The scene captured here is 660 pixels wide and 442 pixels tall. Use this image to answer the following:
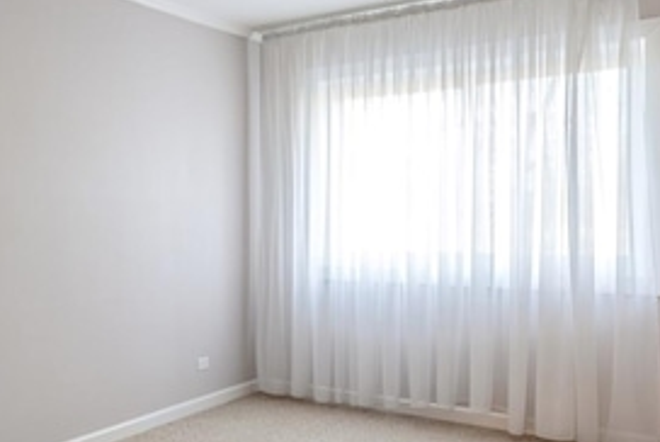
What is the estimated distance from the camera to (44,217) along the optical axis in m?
4.03

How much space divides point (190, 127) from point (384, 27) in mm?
1400

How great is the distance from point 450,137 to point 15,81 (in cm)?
266

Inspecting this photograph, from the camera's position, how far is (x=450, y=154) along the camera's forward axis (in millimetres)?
5207

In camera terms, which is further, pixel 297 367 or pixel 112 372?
pixel 297 367

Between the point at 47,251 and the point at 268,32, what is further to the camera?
the point at 268,32

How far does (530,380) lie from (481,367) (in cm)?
27

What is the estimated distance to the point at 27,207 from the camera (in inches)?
154

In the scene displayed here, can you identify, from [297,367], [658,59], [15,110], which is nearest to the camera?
[15,110]

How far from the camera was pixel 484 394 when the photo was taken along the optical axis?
5.15 m

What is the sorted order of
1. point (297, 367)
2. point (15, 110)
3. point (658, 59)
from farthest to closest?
point (297, 367) → point (658, 59) → point (15, 110)

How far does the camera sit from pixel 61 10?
4164 mm

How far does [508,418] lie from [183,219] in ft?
7.47

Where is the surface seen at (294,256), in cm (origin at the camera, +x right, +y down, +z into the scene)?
(-27, 24, 565)

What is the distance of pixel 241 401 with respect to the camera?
5.58m

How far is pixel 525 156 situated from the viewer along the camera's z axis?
16.2ft

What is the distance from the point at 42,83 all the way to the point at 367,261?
2441mm

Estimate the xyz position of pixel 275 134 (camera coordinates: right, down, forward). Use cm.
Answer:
(-40, -61, 573)

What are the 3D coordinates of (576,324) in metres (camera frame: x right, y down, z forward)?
(1.30, 0.57, 4.83)

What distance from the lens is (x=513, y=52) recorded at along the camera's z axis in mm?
5025

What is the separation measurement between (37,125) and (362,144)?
7.37ft

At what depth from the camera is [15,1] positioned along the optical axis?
3.86 metres
